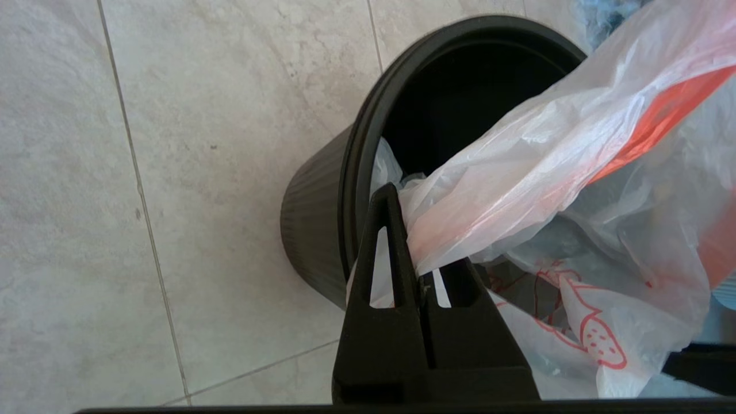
[INFO] sensor-to-surface at [153, 172] distance (m): 0.377
[INFO] depth of the surface at [271, 108] (m): 0.431
[INFO] Distance (the surface at [309, 206], the surface at [30, 213]) (m): 0.256
